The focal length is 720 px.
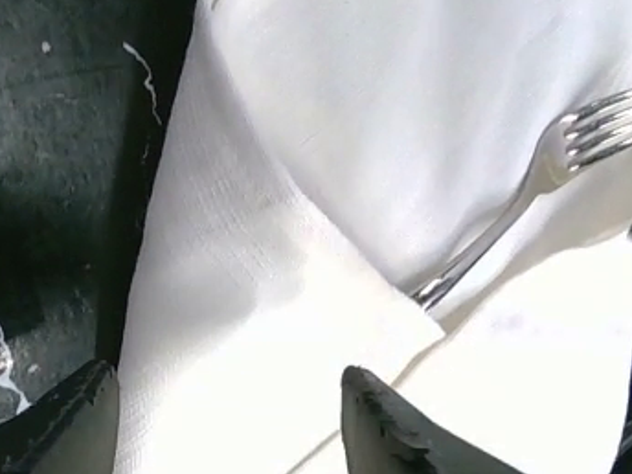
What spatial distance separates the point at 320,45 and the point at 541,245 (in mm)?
128

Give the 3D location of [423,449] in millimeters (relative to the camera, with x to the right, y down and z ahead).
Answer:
(15, 29, 98)

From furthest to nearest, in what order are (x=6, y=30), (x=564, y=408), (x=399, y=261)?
(x=564, y=408)
(x=399, y=261)
(x=6, y=30)

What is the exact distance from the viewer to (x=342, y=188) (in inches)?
8.17

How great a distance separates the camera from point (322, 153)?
200 mm

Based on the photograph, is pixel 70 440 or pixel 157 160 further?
pixel 157 160

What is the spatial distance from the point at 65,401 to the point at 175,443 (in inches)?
2.74

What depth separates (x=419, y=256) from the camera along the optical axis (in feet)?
0.779

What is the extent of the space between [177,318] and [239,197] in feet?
0.105

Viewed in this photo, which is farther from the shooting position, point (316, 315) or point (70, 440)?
point (316, 315)

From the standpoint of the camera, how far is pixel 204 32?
0.160 m

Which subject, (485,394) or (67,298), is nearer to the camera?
(67,298)

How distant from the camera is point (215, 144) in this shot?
0.531 feet

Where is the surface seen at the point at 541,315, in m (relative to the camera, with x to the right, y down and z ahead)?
(0.085, 0.030, 0.281)

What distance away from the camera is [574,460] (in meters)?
0.314

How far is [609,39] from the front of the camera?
0.279 meters

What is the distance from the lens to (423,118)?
22.2cm

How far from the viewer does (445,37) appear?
8.68 inches

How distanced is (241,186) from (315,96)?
0.041 meters

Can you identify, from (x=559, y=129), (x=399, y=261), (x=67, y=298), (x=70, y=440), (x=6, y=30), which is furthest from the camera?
(x=559, y=129)

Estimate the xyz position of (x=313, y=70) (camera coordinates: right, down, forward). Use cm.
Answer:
(-0.1, -4.3, 19.0)

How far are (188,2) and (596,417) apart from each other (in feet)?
0.822

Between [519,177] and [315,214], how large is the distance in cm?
11.4
